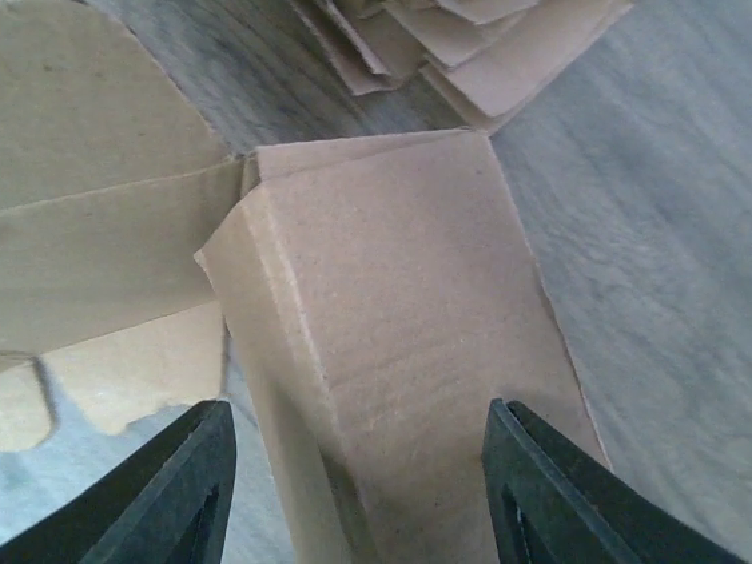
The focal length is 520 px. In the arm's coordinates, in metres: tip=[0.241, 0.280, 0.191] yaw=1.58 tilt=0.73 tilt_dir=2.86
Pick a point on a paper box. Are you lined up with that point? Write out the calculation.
Paper box: at (370, 266)
Spot straight below the gripper: (360, 431)
Gap right in the picture ≈ 0.001 m
Gap up in the picture ≈ 0.029 m
Picture right, in the arm's axes = (cos(yaw), sin(yaw)) = (cos(1.58), sin(1.58)) = (-0.009, 1.000)
Picture up, in the arm's axes = (-sin(yaw), cos(yaw)) = (-1.000, -0.009)
Move = gap right × picture right + gap up × picture up = 0.001 × (-0.009, 1.000) + 0.029 × (-1.000, -0.009) = (-0.029, 0.001) m
New position = tip + move = (0.241, 0.280) + (-0.029, 0.001) = (0.212, 0.281) m
Distance to move = √((-0.029)² + 0.001²) = 0.029 m
Lined up (within 0.02 m)? 0.029 ≥ 0.02, so no
